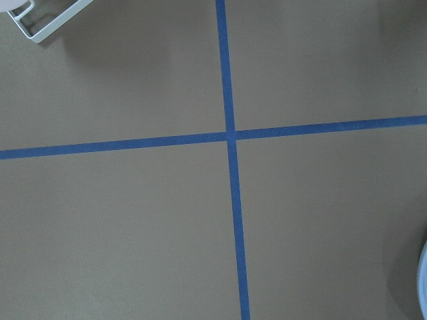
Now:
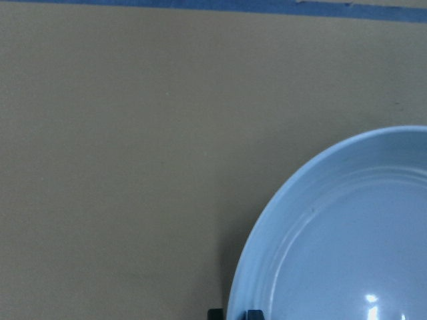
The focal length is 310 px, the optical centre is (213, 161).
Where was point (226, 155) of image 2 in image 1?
[404, 201]
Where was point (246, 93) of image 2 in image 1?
[413, 169]
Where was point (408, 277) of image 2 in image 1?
out of view
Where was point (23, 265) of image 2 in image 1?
[314, 259]
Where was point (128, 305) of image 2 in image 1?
[362, 273]
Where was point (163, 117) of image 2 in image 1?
[372, 185]
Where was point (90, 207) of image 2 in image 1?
[341, 231]
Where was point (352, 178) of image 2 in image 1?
out of view
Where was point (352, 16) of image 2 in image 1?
out of view
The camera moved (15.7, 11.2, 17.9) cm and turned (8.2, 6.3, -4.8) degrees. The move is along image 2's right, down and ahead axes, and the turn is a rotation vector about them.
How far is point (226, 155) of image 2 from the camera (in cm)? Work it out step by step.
Same point in image 1: (404, 201)
Lens distortion: small
Corrected for the turn = (404, 201) rotated by (-8.2, -6.3, 4.8) degrees = (359, 258)
Shift in x = 359 - 226 = 133 px
Pixels from centre = 359 - 213 = 146 px
Depth = (focal length * move right - pixels from centre * move ahead) / shift = (310 * 15.7 - 146 * 17.9) / 133 = (4867 - 2613.4) / 133 = 2253.6 / 133 = 16.9 cm
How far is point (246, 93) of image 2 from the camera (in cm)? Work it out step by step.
Same point in image 1: (413, 169)
Lens distortion: small
Corrected for the turn = (413, 169) rotated by (-8.2, -6.3, 4.8) degrees = (368, 227)
Shift in y = 227 - 93 = 134 px
Pixels from centre = 227 - 161 = 66 px
Depth = (focal length * move down - pixels from centre * move ahead) / shift = (310 * 11.2 - 66 * 17.9) / 134 = (3472 - 1181.4) / 134 = 2290.6 / 134 = 17.1 cm
